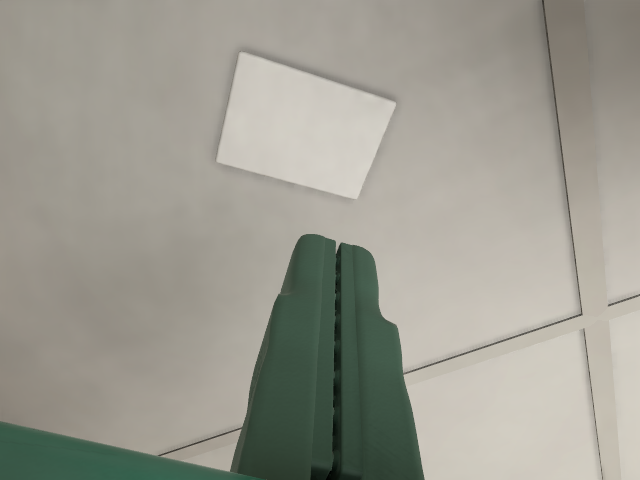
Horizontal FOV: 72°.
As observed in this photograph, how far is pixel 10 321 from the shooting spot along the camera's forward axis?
24.4 centimetres

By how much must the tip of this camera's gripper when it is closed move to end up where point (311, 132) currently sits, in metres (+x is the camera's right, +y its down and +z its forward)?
(-0.007, -0.048, 0.049)

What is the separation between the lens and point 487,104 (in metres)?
0.20

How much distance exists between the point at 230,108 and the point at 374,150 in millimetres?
66

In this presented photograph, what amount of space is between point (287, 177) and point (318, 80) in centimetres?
4.6

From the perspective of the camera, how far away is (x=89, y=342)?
0.26 metres

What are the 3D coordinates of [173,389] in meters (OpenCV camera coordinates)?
(-0.095, 0.096, 0.283)

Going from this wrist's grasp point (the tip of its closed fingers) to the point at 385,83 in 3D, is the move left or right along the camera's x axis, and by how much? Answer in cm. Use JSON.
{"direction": "right", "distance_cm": 2.5}

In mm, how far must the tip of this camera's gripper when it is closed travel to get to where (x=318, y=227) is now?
79

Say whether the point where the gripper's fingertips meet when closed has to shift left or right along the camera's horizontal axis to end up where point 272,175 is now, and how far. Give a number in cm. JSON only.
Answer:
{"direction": "left", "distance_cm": 2.5}

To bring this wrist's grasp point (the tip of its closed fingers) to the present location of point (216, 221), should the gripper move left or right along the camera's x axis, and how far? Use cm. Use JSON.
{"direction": "left", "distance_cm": 5.5}

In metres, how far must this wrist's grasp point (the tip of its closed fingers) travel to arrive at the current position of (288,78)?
0.08

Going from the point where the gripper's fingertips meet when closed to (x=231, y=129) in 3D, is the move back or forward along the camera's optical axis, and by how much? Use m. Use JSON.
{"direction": "forward", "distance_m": 0.045}

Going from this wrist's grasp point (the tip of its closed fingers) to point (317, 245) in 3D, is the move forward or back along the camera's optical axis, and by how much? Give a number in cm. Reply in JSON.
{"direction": "back", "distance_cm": 2.9}

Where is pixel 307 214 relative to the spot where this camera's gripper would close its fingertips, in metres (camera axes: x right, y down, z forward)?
(-0.009, -0.013, 0.074)

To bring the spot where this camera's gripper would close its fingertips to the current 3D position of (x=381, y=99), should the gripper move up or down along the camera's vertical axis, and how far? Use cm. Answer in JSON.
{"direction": "up", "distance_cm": 6.1}

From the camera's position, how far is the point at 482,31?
0.18 metres

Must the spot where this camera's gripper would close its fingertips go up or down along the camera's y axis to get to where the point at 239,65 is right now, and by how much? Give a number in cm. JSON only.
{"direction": "up", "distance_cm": 7.1}

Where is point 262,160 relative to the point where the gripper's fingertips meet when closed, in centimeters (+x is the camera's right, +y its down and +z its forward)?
(-2.9, -3.7, 5.4)

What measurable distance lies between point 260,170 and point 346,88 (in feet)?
0.17
